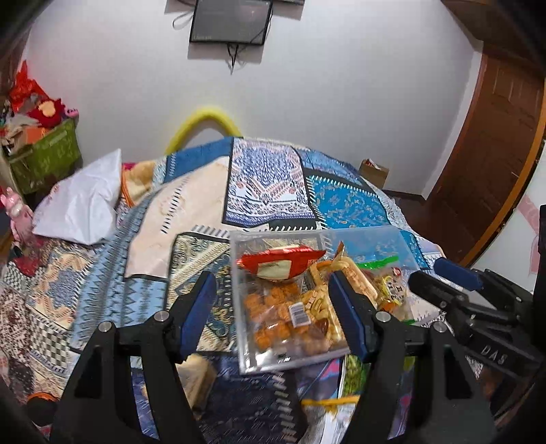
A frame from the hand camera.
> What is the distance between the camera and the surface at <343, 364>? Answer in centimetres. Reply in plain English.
Around 19.3 centimeters.
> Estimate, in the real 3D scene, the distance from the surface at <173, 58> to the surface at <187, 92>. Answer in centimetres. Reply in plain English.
It comes to 23.8 centimeters.
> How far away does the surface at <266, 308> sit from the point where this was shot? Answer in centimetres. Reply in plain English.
Maybe 20.6 centimeters.
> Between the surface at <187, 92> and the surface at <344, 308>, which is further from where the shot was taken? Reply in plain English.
The surface at <187, 92> is farther.
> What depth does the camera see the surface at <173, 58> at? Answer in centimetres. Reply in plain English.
I'd estimate 79.1 centimeters.
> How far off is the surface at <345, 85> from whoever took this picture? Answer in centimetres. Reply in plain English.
Maybe 105.7 centimeters.
